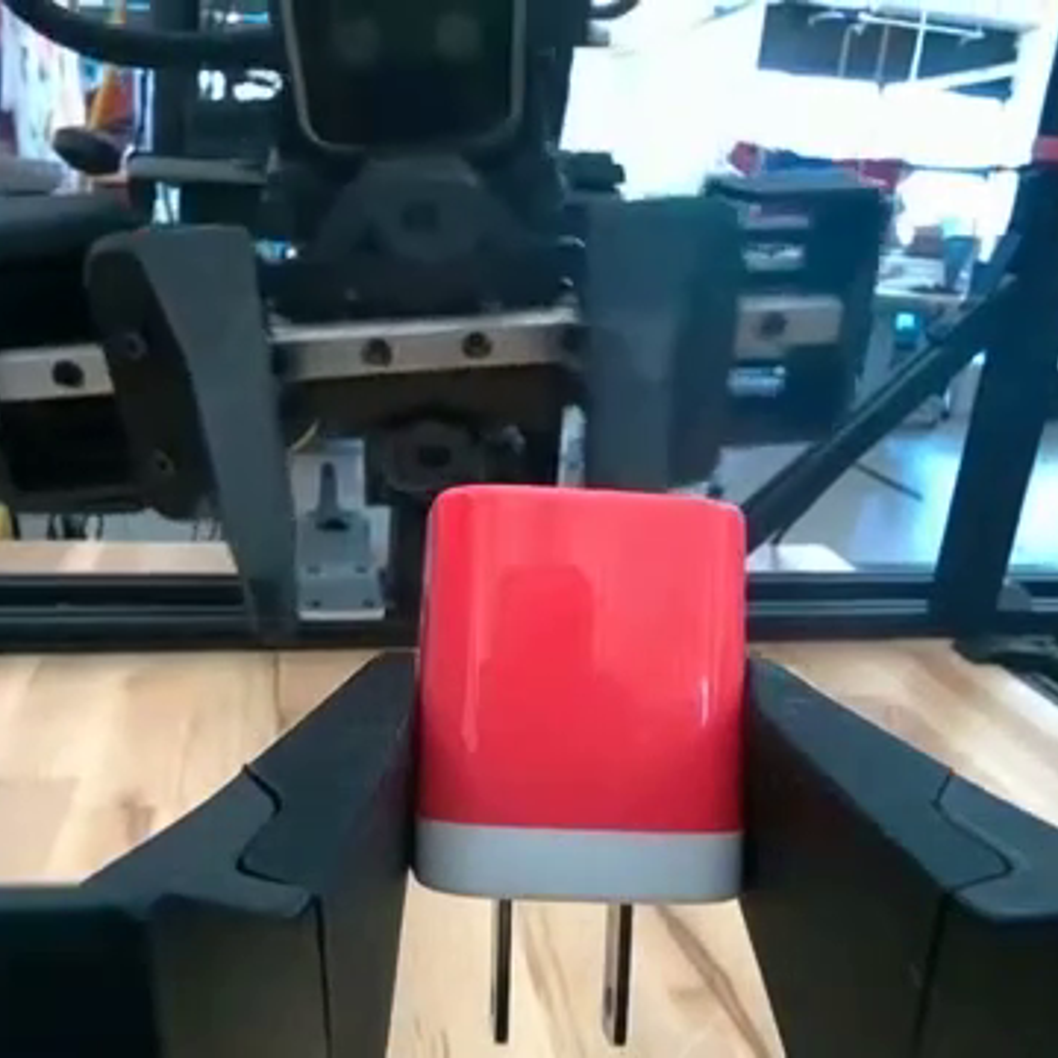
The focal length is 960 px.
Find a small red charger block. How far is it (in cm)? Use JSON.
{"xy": [586, 577], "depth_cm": 8.7}
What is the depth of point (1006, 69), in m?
3.908
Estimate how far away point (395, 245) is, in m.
0.186
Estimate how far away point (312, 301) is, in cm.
18.7
